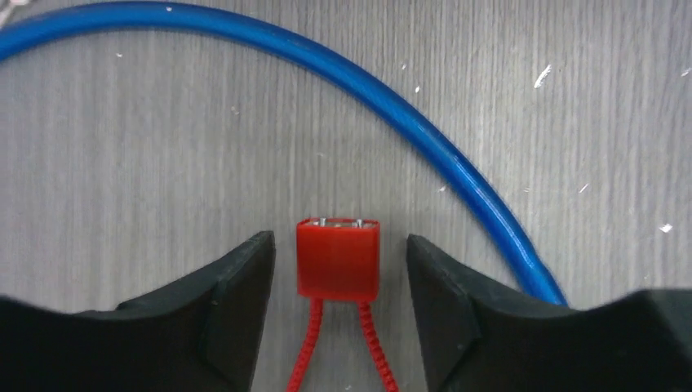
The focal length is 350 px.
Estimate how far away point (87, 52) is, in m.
0.18
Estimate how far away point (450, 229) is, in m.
0.15
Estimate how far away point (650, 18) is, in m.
0.14
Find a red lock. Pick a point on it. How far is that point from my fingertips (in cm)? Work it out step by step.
Where the fingertips would meet: at (338, 240), depth: about 14.9 cm
Red lock: at (337, 241), depth: about 14.0 cm
Ahead = object depth - fingertip depth = 14.0 - 14.9 = -0.9 cm
Right of the fingertips: about 0.0 cm
Down from the fingertips: about -0.1 cm
Total distance = sqrt(ahead^2 + right^2 + down^2) = sqrt((-0.9)^2 + 0.0^2 + (-0.1)^2) = 0.9 cm
